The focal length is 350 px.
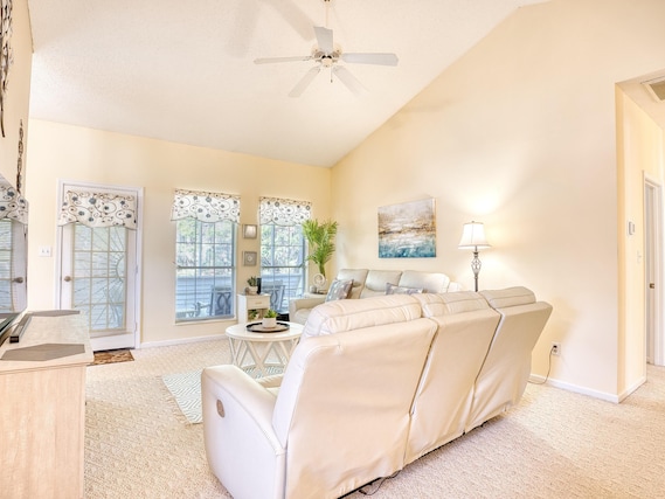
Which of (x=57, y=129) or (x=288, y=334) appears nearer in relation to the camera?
(x=288, y=334)

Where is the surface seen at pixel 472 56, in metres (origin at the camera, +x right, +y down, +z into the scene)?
(1.52, -2.10, 3.93)

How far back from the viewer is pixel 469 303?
1900mm

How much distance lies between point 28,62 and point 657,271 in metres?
6.23

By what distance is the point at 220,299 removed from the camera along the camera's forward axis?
4.96 m

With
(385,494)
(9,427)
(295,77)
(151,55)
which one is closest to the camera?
(9,427)

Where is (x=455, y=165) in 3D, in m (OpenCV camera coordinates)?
(1.39, -0.96, 4.09)

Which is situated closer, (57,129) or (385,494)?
(385,494)

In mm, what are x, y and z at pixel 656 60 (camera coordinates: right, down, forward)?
(2438, -1430, 2780)

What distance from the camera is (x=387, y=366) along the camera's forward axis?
1433 mm

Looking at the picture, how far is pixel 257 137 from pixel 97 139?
1905mm

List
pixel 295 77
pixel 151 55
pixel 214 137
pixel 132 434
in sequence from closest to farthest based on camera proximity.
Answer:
pixel 132 434 → pixel 151 55 → pixel 295 77 → pixel 214 137

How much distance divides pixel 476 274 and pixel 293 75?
2866mm

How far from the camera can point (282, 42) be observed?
3324 mm

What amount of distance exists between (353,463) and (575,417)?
2.03 meters

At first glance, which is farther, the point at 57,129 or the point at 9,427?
the point at 57,129

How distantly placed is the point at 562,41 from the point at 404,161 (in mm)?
1968

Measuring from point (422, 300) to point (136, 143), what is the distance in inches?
164

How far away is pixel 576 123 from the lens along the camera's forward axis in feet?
10.3

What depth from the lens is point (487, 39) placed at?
3798 millimetres

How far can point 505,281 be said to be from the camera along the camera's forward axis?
12.0 ft

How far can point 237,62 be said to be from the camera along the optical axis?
11.4 feet

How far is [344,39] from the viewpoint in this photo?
3.48m
